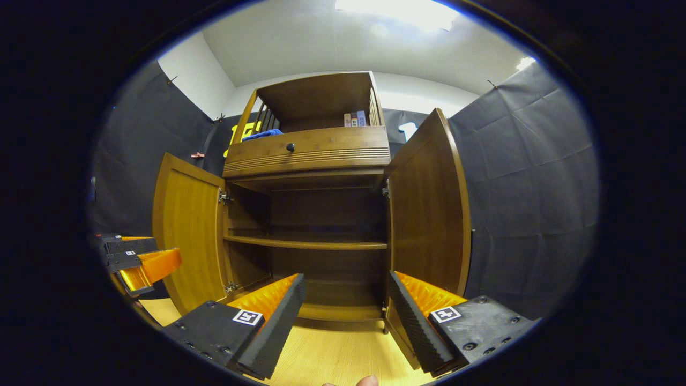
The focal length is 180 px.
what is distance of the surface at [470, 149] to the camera 90 cm.
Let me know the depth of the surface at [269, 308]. 8 cm.
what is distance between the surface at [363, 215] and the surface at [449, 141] 63 cm.
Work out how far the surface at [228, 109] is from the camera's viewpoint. 142 cm.
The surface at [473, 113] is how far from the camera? 81 cm.
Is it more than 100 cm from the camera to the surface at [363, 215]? No.
